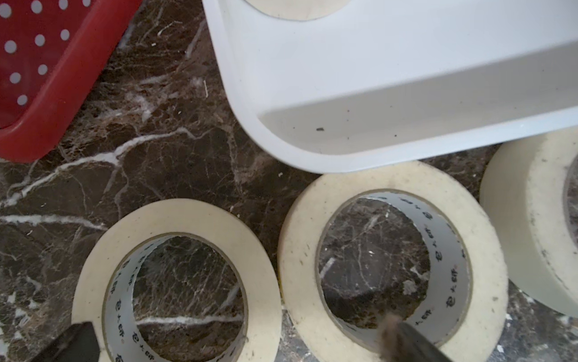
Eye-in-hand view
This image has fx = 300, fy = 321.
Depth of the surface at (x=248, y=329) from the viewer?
15.9 cm.
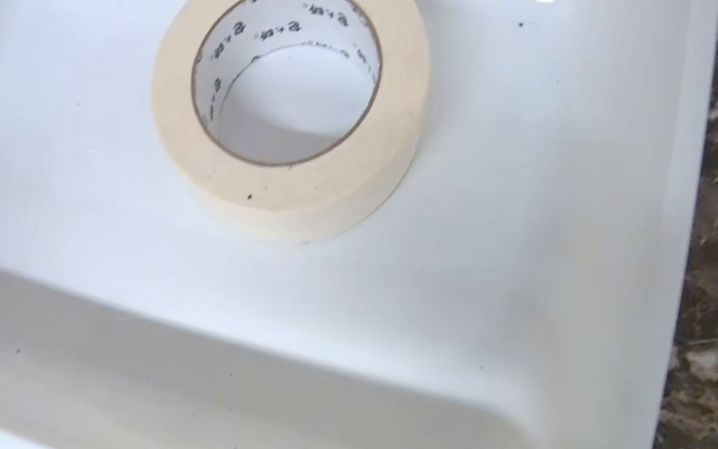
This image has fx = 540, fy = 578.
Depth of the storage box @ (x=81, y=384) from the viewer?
22.6 cm.
